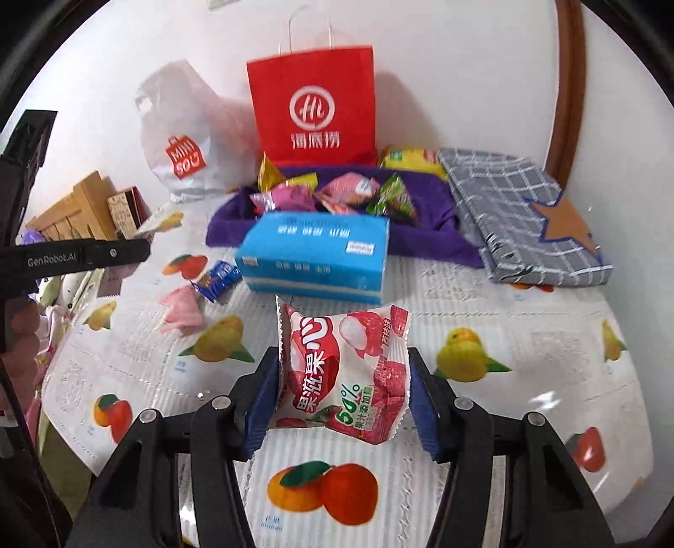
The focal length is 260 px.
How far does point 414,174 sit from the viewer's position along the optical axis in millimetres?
433

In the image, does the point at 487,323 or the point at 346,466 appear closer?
the point at 346,466

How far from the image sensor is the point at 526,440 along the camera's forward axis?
2.07 inches

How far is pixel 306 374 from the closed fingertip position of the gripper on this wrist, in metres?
0.033

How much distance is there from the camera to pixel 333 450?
0.172m

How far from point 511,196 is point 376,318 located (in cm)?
44.0

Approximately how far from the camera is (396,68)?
39.4 centimetres

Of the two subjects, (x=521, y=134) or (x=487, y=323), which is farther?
(x=521, y=134)

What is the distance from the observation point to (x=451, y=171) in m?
0.378

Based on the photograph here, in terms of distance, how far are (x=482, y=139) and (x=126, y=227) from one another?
113.6 cm

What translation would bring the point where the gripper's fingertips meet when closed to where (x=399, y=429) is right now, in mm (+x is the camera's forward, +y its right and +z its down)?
(50, 44, 77)

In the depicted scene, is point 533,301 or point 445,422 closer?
point 445,422

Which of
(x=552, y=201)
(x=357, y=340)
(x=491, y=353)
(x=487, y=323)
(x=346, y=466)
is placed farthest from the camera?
(x=552, y=201)

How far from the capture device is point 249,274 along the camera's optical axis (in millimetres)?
270

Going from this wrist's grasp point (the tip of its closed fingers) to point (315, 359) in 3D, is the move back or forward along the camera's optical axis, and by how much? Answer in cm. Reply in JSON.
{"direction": "back", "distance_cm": 2.7}

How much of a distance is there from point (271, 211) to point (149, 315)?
0.215 meters

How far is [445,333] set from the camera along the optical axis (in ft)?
0.791

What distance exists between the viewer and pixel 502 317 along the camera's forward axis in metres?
0.247

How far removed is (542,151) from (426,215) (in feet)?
1.499

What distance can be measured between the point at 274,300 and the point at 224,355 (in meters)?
0.083

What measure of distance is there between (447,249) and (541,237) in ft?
0.606

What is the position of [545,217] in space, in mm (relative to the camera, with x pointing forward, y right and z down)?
(341, 358, -121)

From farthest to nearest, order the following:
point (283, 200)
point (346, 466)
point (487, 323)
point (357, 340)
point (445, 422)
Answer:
point (283, 200), point (487, 323), point (346, 466), point (357, 340), point (445, 422)

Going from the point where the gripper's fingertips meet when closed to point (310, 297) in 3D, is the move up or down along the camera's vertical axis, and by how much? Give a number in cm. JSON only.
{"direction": "up", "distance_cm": 2.4}

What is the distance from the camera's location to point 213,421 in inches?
2.53

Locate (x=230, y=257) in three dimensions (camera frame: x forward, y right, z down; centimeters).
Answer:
(34.1, -15.8, -4.1)

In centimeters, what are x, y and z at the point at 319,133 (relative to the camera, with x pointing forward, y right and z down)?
(41.9, -4.2, -28.3)
